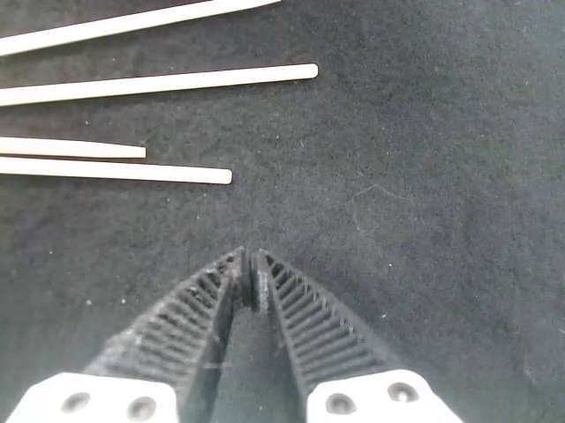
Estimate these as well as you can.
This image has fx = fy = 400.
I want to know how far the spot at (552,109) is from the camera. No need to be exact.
Close to 201 mm.

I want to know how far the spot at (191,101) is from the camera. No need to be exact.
Close to 169 mm.

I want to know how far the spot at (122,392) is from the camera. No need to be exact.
Close to 74 mm.

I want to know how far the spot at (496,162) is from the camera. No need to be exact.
Close to 188 mm.

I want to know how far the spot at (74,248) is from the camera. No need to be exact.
Close to 148 mm.

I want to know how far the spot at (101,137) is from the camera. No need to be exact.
Close to 158 mm.

